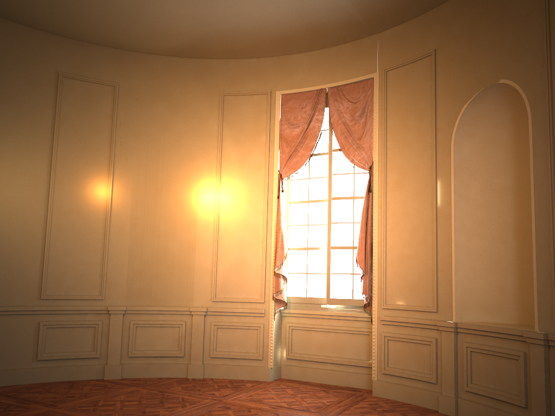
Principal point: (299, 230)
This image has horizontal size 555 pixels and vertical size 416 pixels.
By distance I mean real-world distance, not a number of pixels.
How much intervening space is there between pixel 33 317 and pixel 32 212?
1.24 metres

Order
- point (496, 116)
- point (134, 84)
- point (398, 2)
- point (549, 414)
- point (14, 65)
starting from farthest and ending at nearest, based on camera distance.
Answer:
1. point (134, 84)
2. point (14, 65)
3. point (398, 2)
4. point (496, 116)
5. point (549, 414)

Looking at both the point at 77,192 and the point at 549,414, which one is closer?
the point at 549,414

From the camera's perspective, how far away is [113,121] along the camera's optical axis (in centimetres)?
625

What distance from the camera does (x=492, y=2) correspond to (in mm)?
4606

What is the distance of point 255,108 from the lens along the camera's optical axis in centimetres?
646

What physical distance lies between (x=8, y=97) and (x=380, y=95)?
4.39 meters

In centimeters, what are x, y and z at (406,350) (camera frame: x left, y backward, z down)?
(-115, -516, 129)

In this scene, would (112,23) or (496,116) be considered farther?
(112,23)

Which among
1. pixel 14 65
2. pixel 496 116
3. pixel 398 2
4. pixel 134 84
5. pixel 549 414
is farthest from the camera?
pixel 134 84

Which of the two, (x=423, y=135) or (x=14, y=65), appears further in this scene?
(x=14, y=65)

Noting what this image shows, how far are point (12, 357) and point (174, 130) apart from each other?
3.36 metres

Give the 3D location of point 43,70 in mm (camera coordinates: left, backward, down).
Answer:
(3158, -5916, -1964)

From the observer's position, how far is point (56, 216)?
5873 millimetres

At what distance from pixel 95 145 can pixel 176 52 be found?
1.65 meters

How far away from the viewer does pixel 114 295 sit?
6070mm

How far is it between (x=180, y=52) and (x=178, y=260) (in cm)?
278

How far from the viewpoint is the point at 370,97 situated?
5.81 metres

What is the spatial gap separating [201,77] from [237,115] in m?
0.74

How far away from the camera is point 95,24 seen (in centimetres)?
576

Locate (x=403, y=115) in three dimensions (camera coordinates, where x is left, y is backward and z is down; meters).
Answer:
(-1.18, -5.46, -1.31)

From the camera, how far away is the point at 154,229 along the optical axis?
6.28 meters

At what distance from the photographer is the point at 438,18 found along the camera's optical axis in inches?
205
